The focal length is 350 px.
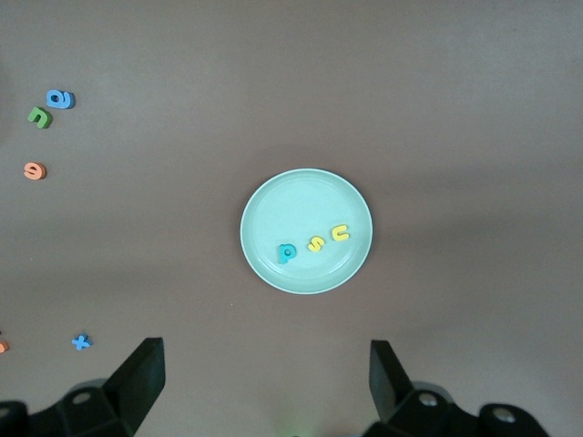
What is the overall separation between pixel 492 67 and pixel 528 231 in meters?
0.260

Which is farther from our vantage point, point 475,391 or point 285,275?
point 475,391

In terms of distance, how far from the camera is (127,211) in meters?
0.546

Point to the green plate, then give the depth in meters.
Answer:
[301,202], 0.539 meters

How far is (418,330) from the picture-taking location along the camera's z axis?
23.76 inches

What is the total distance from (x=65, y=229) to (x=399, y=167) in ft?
1.740

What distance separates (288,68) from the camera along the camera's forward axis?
0.491 metres

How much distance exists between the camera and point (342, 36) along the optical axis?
0.480 m

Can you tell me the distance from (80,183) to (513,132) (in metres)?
0.653

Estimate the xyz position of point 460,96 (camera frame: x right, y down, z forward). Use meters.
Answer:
(0.239, -0.176, 0.502)

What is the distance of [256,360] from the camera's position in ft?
2.036

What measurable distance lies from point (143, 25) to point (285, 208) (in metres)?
0.321

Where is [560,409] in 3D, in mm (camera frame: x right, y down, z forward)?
(494, 351, 649)

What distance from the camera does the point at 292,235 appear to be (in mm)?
553

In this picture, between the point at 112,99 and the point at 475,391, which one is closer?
the point at 112,99

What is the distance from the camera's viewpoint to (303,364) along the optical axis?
0.623 m

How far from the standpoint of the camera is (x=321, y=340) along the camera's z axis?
0.609 meters

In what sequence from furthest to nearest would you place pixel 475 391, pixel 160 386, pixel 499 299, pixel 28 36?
pixel 475 391 → pixel 499 299 → pixel 28 36 → pixel 160 386
